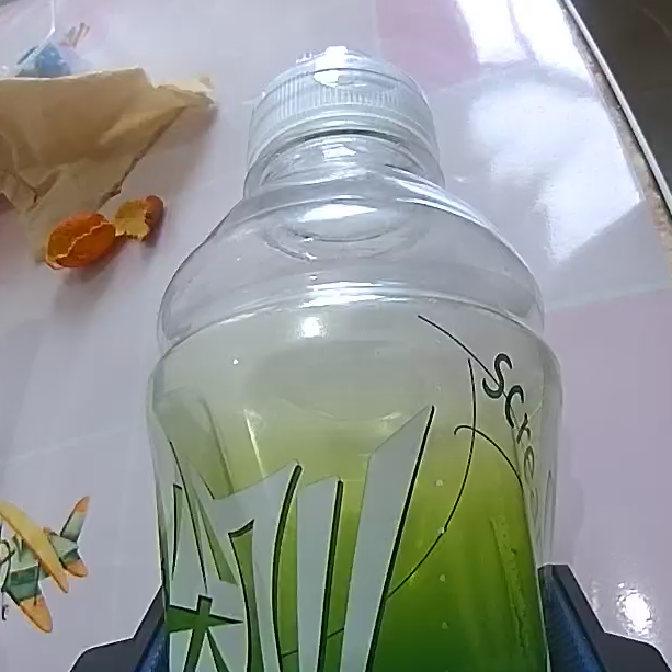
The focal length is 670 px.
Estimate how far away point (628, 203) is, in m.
0.182
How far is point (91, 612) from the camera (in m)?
0.210
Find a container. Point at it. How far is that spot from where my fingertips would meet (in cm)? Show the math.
Where the fingertips would meet: at (379, 607), depth ≈ 12.9 cm
Container: at (354, 388), depth ≈ 9.1 cm
Ahead = object depth − fingertip depth = 9.1 − 12.9 = -3.8 cm
Right of the fingertips ≈ -0.4 cm
Down from the fingertips ≈ -4.1 cm
Distance = √(ahead² + right² + down²) = √((-3.8)² + (-0.4)² + (-4.1)²) = 5.6 cm
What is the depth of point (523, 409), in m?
0.102
